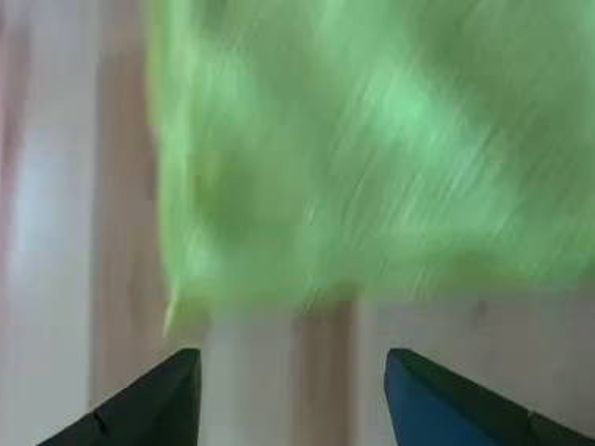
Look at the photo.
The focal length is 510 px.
Question: In the approach direction, what's the distance between the fingertips and the green cloth at pixel (434, 187)? (in millimetres)
Answer: 31 millimeters.

Question: If I want the fingers aimed exactly at the green cloth at pixel (434, 187), how do I shift them without going forward? (in millimetres)
Answer: 34 millimeters to the right and 35 millimeters up.

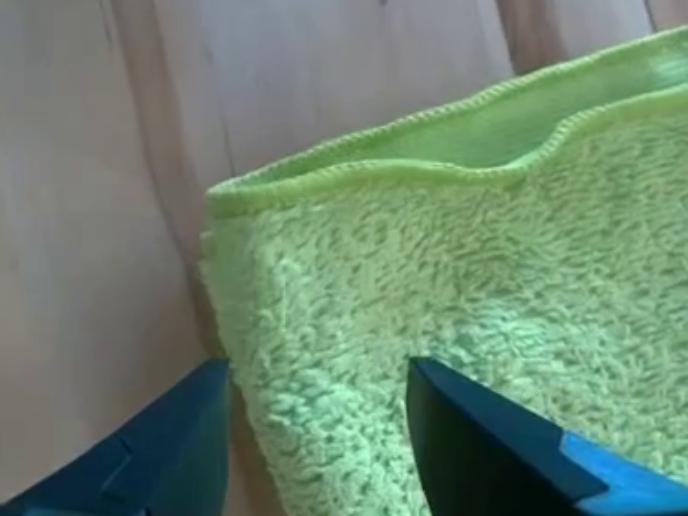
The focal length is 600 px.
Question: In the approach direction, what's the distance between the fingertips and the green towel at pixel (544, 235)? (in millimetres)
Answer: 41 millimeters.

Question: If I want the fingers aimed exactly at the green towel at pixel (544, 235), how do I shift them without going forward? (in millimetres)
Answer: 57 millimeters to the right and 17 millimeters up.

